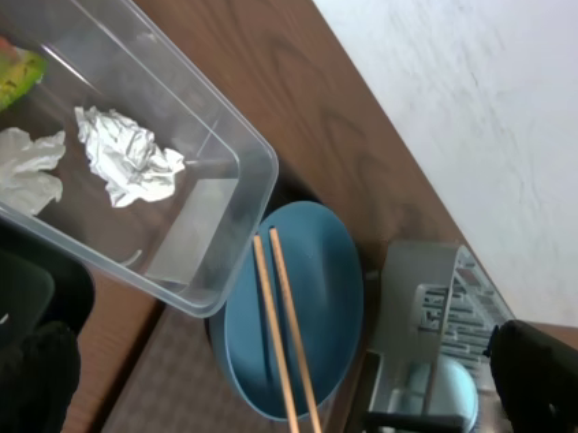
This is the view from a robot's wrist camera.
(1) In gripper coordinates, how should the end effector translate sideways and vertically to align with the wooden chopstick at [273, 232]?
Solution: Shift 9 millimeters to the left and 164 millimeters down.
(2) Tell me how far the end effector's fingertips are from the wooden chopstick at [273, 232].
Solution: About 351 millimeters from the wooden chopstick at [273, 232].
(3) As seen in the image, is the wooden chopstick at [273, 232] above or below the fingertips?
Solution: The wooden chopstick at [273, 232] appears above the fingertips in the image.
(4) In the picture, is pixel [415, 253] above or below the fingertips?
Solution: In the picture, pixel [415, 253] is above the fingertips.
